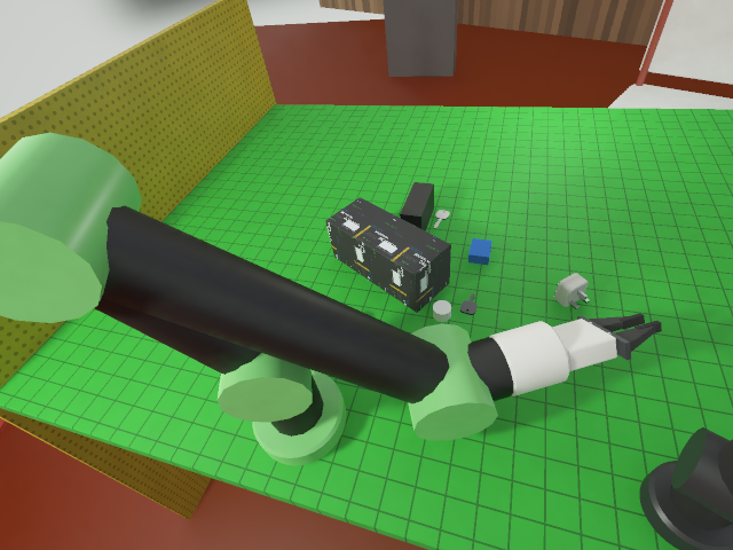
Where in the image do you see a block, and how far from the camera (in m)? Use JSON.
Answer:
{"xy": [480, 251], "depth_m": 0.718}

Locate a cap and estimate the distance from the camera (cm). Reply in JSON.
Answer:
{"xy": [442, 311], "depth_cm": 63.8}

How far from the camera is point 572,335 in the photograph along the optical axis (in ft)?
1.581

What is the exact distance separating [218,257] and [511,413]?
0.426 m

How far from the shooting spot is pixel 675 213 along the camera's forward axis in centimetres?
75.1

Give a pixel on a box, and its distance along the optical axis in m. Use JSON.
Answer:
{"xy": [391, 252], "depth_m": 0.638}

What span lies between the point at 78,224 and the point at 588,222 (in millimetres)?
794

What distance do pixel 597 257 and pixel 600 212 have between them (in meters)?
0.129

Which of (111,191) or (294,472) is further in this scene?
(294,472)

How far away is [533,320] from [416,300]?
185 mm

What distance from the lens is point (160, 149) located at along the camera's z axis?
2.997ft

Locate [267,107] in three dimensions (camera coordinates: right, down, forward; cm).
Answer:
(-32.1, -54.3, 129.2)

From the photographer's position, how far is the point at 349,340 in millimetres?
376

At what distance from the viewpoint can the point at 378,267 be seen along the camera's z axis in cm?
67.2

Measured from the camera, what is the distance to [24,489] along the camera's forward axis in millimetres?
1317

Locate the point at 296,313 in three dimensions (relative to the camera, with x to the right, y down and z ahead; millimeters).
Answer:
(-62, 34, 351)

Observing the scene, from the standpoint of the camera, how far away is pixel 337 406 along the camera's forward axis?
0.533m

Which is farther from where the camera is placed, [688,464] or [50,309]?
[688,464]

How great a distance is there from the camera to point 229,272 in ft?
1.069

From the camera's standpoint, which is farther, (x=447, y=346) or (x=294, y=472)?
(x=294, y=472)
